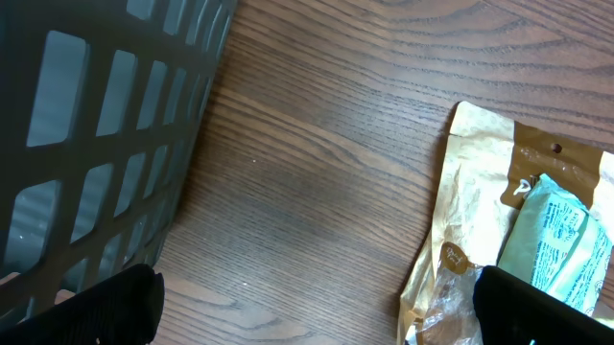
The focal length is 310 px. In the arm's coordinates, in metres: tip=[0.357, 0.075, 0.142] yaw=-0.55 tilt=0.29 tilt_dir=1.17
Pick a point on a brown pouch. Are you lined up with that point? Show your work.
Brown pouch: pixel (481, 239)
Going straight down, the gripper lands at: (315, 185)
Error right in the image ≈ 0.114 m
Error up in the image ≈ -0.029 m
Image right, in the arm's axes = (cos(yaw), sin(yaw)) = (cos(-0.55), sin(-0.55)) = (0.853, -0.523)
Image up, in the arm's axes = (-sin(yaw), cos(yaw)) = (0.523, 0.853)
Move = error right × image right + error up × image up = 0.114 × (0.853, -0.523) + (-0.029) × (0.523, 0.853) = (0.082, -0.084) m
Goal = tip + move = (0.357, 0.075) + (0.082, -0.084) = (0.439, -0.009) m
Length of the move = √(0.082² + (-0.084)²) = 0.117 m
Lined up (within 0.02 m)? 0.117 ≥ 0.02, so no
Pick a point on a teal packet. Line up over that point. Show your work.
Teal packet: pixel (562, 239)
Going straight down, the gripper lands at: (315, 185)
Error right in the image ≈ 0.156 m
Error up in the image ≈ -0.021 m
Image right, in the arm's axes = (cos(yaw), sin(yaw)) = (cos(-0.55), sin(-0.55)) = (0.853, -0.523)
Image up, in the arm's axes = (-sin(yaw), cos(yaw)) = (0.523, 0.853)
Move = error right × image right + error up × image up = 0.156 × (0.853, -0.523) + (-0.021) × (0.523, 0.853) = (0.122, -0.100) m
Goal = tip + move = (0.357, 0.075) + (0.122, -0.100) = (0.479, -0.025) m
Length of the move = √(0.122² + (-0.100)²) = 0.158 m
Lined up already (within 0.02 m)? 0.158 ≥ 0.02, so no
